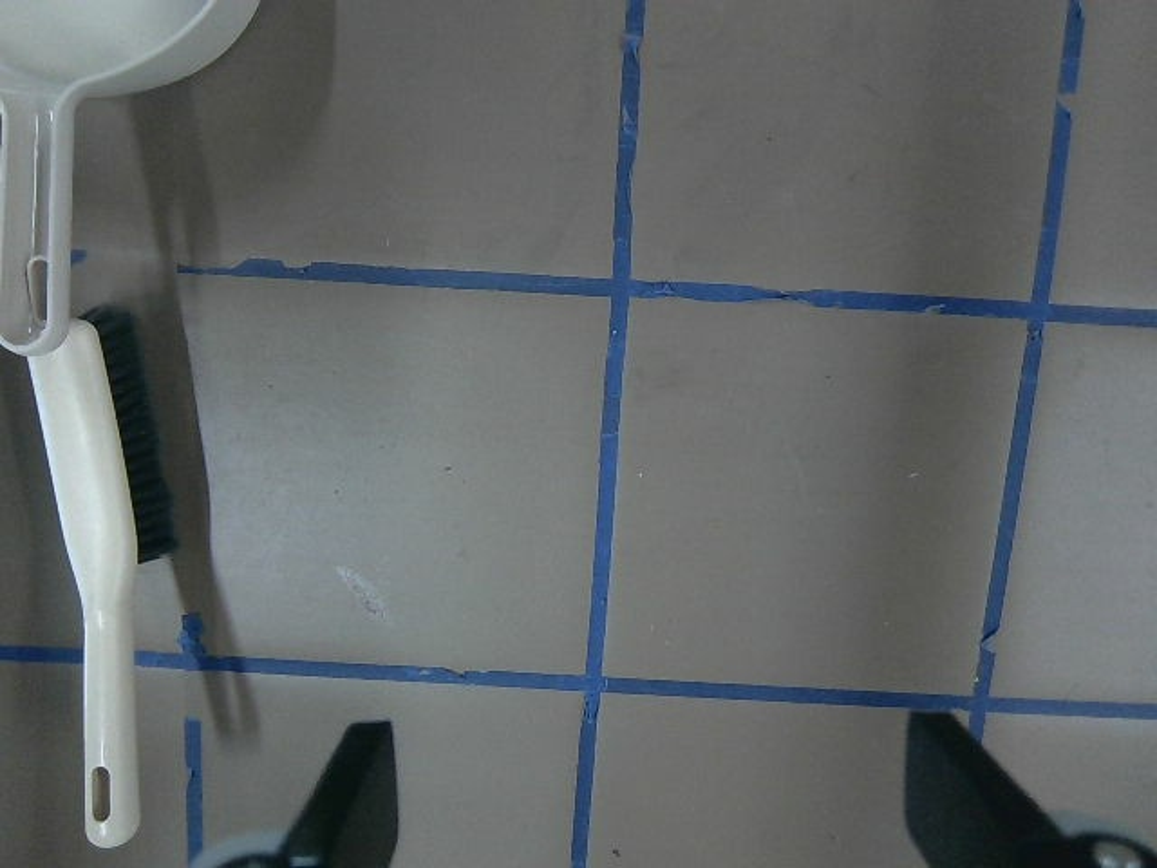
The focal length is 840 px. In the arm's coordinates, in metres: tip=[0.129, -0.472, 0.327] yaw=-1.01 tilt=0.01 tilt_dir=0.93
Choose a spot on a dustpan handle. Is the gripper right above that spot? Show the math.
Dustpan handle: pixel (38, 122)
Going straight down, the gripper lands at: (606, 475)
Offset right in the image ≈ -0.268 m
Offset up in the image ≈ 0.187 m
Image right, in the arm's axes = (cos(yaw), sin(yaw)) = (cos(-1.01), sin(-1.01)) = (0.532, -0.847)
Image up, in the arm's axes = (-sin(yaw), cos(yaw)) = (0.847, 0.532)
Move = offset right * image right + offset up * image up = -0.268 * (0.532, -0.847) + 0.187 * (0.847, 0.532) = (0.016, 0.326) m
Target = tip + move = (0.129, -0.472) + (0.016, 0.326) = (0.145, -0.146) m
Distance to move = sqrt(0.016^2 + 0.326^2) = 0.326 m
Lined up (within 0.02 m)? 0.326 >= 0.02, so no
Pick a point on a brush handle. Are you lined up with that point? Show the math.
Brush handle: pixel (69, 378)
Going straight down, the gripper lands at: (606, 475)
Offset right in the image ≈ -0.275 m
Offset up in the image ≈ 0.065 m
Image right, in the arm's axes = (cos(yaw), sin(yaw)) = (cos(-1.01), sin(-1.01)) = (0.532, -0.847)
Image up, in the arm's axes = (-sin(yaw), cos(yaw)) = (0.847, 0.532)
Move = offset right * image right + offset up * image up = -0.275 * (0.532, -0.847) + 0.065 * (0.847, 0.532) = (-0.091, 0.268) m
Target = tip + move = (0.129, -0.472) + (-0.091, 0.268) = (0.038, -0.204) m
Distance to move = sqrt((-0.091)^2 + 0.268^2) = 0.283 m
Lined up (within 0.02 m)? 0.283 >= 0.02, so no
